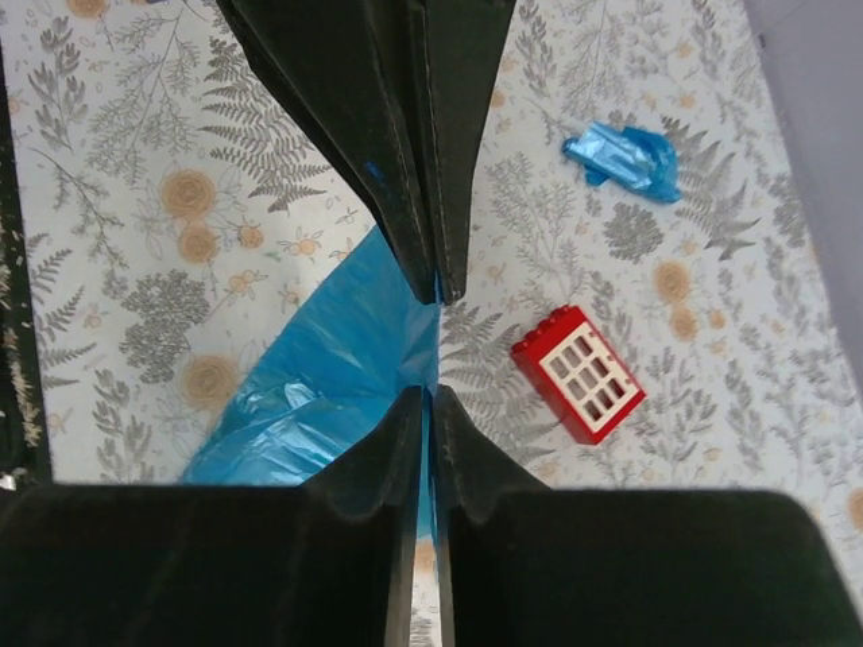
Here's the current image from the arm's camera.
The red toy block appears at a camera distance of 0.43 m.
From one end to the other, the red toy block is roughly 0.10 m.
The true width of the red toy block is 0.07 m.
